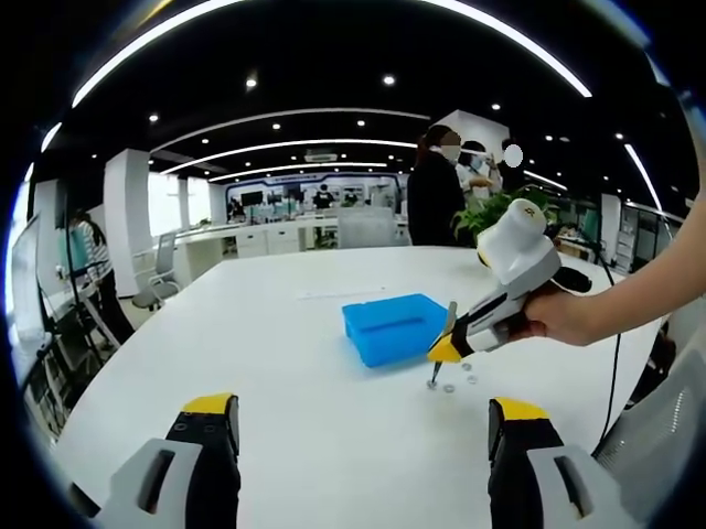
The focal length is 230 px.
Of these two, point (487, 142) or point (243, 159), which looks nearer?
point (487, 142)

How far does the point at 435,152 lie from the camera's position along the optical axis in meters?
1.157

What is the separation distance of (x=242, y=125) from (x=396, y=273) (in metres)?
4.186

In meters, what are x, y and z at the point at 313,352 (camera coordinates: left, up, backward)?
(0.085, -0.110, -0.370)

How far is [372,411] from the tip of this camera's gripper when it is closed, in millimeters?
166

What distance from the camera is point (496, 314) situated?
19.5 centimetres

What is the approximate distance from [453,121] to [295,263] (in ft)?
10.359

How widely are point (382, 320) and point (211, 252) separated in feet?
11.197

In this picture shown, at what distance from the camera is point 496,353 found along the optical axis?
1.123 feet

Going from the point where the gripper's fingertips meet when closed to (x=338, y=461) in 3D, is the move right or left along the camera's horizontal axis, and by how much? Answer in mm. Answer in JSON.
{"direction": "left", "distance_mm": 31}

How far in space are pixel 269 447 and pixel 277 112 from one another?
13.399 ft

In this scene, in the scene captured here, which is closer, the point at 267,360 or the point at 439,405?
the point at 439,405

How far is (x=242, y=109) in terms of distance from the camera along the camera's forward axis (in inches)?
93.40

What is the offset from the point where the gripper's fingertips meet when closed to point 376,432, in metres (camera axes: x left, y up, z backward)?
(-0.009, -0.104, -0.107)

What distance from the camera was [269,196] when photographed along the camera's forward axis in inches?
191.21

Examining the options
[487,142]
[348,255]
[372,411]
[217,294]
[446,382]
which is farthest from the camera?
[487,142]

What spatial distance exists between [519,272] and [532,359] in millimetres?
256

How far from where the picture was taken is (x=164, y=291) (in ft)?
4.781

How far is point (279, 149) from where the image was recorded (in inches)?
173.72

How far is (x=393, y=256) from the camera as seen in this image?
39.18 inches

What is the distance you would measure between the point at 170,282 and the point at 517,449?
7.659ft

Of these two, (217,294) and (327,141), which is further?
(327,141)

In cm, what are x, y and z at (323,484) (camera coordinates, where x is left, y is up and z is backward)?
(3.9, -18.8, -15.8)

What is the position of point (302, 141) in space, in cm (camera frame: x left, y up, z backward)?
(129.4, 299.2, -403.6)

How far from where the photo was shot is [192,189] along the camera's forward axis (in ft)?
14.444

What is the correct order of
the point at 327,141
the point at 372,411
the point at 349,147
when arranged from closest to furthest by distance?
the point at 372,411 < the point at 327,141 < the point at 349,147

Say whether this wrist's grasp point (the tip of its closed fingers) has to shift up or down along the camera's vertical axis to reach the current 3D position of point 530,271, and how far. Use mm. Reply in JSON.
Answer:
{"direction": "up", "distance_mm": 71}
